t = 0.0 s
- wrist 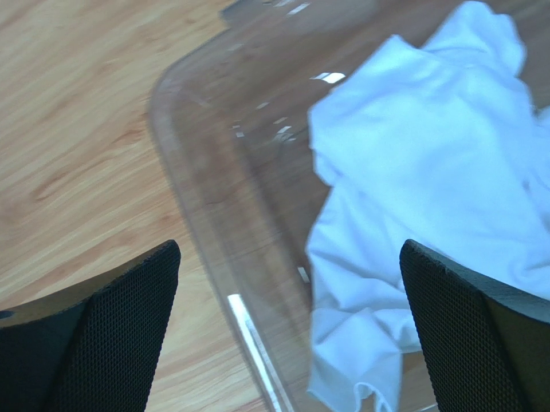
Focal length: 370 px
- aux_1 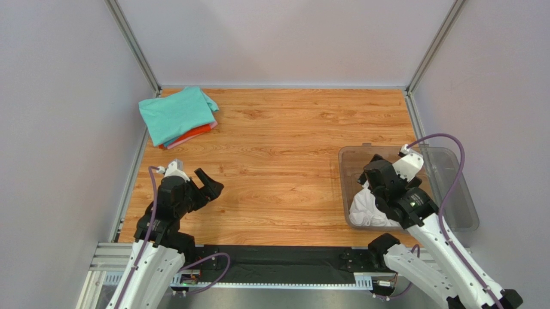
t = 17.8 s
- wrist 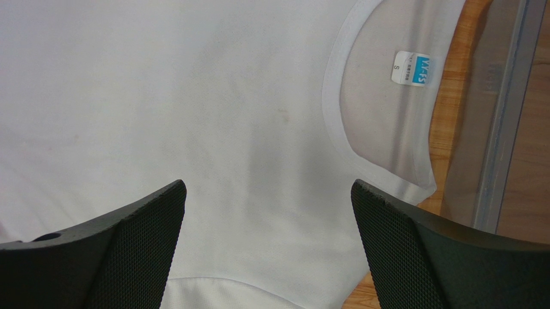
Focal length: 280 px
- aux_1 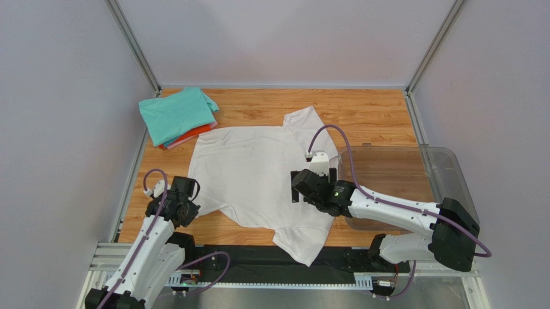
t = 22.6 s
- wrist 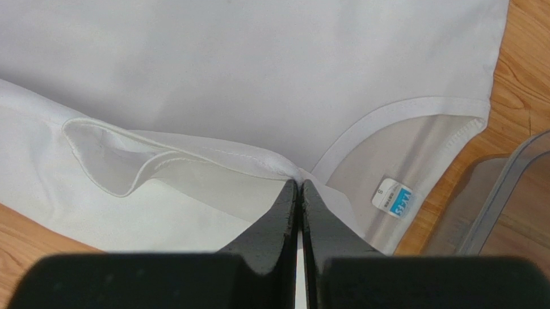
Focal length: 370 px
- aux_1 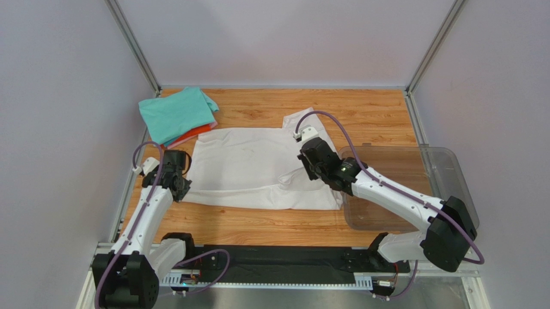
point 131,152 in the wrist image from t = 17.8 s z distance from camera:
237 millimetres
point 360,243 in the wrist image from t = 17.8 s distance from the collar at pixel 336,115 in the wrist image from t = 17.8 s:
110 millimetres
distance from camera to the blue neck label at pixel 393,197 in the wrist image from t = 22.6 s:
282 millimetres
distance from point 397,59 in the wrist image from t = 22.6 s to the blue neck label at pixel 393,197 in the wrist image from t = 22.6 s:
106 millimetres
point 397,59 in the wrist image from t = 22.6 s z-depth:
270 millimetres
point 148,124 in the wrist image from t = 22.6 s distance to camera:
264 millimetres
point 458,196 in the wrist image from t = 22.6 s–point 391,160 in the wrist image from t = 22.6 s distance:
60 millimetres
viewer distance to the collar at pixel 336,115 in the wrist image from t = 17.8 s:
225 millimetres
